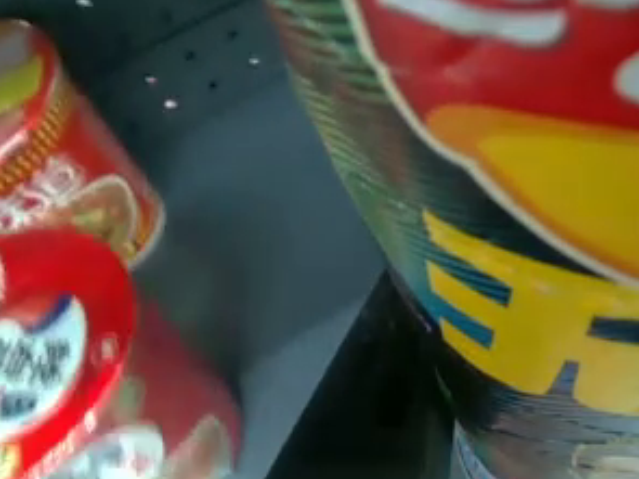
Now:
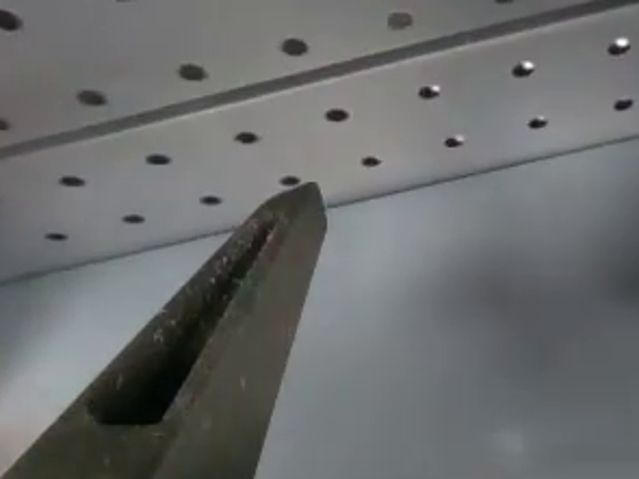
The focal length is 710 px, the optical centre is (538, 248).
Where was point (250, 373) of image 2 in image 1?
on the gripper
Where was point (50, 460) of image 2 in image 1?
on the gripper
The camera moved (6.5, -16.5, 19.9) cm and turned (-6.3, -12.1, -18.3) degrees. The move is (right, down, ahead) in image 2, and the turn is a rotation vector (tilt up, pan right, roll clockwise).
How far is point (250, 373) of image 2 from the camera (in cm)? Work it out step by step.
Match in image 1: it moves with the camera, so can't triangulate
Estimated depth ~ 9.8 cm
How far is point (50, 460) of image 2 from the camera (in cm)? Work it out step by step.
Match in image 1: it moves with the camera, so can't triangulate
Estimated depth ~ 7.3 cm
